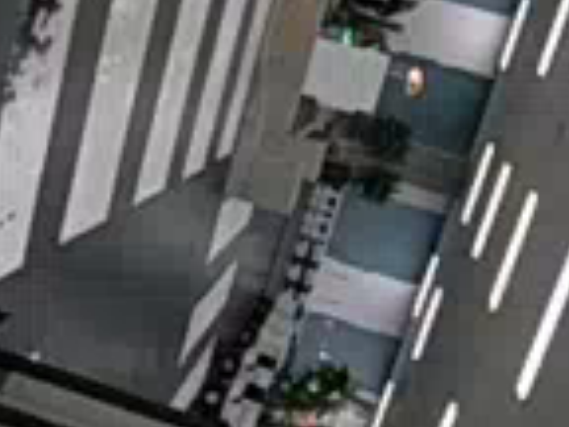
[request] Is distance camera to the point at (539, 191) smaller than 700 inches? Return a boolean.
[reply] true
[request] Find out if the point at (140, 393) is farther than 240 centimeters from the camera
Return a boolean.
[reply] true
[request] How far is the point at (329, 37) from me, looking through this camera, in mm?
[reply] The point at (329, 37) sits about 8893 millimeters away.
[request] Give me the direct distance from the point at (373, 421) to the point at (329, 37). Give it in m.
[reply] Roughly 7.610 meters.
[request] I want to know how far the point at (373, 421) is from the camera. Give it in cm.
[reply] Close to 1430.9 centimeters.
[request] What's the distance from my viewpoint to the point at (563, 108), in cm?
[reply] The point at (563, 108) sits about 868.2 centimeters away.
